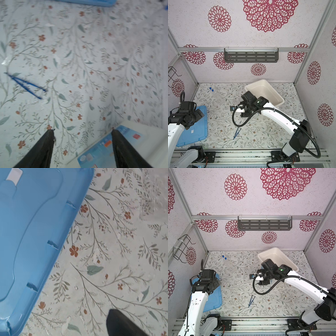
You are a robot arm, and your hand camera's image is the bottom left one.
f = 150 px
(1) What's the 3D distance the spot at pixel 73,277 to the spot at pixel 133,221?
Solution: About 159 mm.
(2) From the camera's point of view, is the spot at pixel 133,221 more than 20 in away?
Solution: No.
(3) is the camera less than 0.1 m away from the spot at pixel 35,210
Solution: No.
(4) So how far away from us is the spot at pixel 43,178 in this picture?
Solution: About 242 mm.
